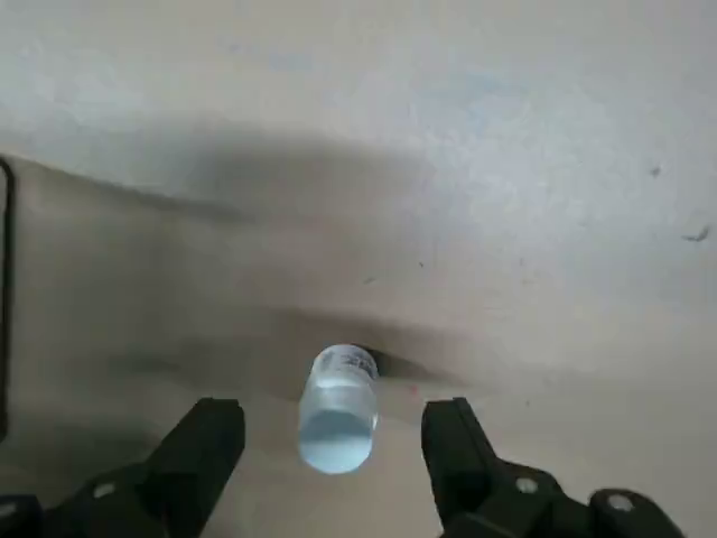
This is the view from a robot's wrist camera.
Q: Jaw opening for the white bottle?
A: 3.1 centimeters wide.
